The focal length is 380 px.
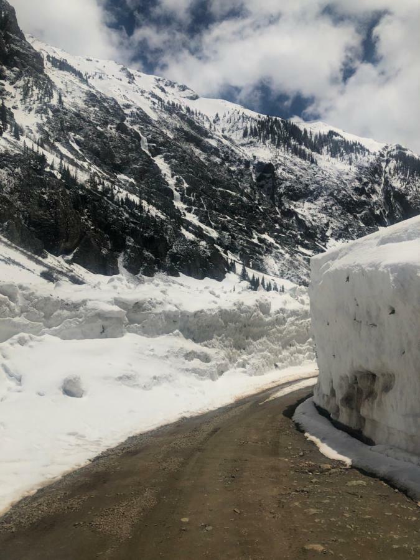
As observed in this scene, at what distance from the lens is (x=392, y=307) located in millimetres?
9188

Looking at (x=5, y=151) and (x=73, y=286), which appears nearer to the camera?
(x=73, y=286)

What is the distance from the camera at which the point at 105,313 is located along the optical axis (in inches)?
757

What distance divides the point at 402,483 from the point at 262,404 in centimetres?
991

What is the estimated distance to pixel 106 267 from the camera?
7556 centimetres

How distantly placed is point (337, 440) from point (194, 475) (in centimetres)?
459

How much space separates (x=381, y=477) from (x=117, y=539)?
5486 mm

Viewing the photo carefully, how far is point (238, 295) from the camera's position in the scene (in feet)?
90.4

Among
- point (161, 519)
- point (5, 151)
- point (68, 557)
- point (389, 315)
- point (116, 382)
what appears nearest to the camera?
point (68, 557)

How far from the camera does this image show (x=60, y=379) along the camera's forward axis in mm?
14508

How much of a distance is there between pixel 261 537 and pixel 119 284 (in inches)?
773

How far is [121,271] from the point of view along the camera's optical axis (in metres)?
78.9

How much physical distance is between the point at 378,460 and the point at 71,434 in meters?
8.84

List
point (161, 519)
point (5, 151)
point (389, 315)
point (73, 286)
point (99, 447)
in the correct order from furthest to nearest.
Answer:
point (5, 151), point (73, 286), point (99, 447), point (389, 315), point (161, 519)

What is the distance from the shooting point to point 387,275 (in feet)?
29.8

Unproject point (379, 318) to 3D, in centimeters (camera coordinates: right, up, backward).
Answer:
(437, -99, -991)

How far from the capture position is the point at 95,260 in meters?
74.1

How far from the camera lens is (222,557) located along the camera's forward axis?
543 centimetres

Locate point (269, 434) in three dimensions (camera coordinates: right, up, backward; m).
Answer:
(1.91, -4.99, -12.44)

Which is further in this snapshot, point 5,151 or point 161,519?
point 5,151

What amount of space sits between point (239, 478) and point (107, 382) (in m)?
8.70

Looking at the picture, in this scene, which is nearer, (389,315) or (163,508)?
(163,508)

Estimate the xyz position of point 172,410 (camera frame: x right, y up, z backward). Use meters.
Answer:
(-1.56, -5.44, -16.02)
